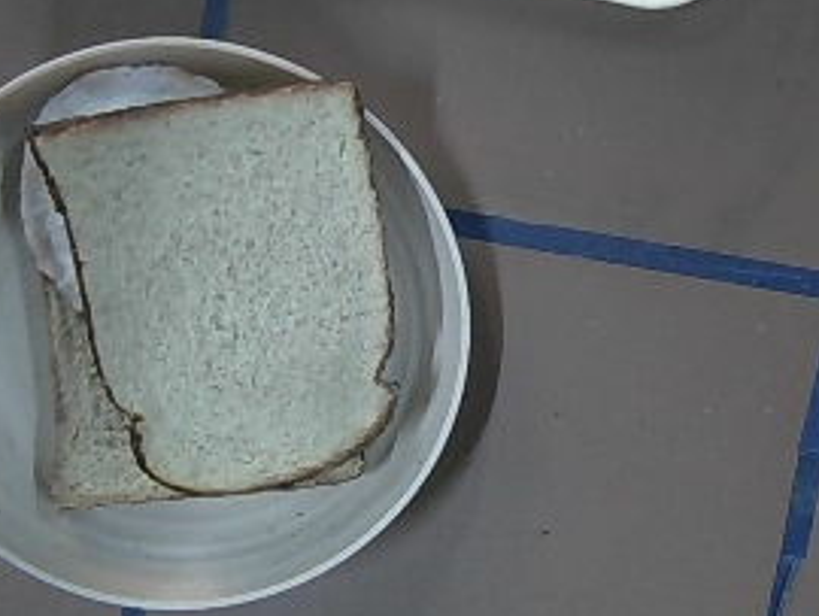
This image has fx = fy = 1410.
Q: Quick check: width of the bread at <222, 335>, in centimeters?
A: 12.6 centimeters
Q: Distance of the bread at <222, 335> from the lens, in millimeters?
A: 492 millimeters
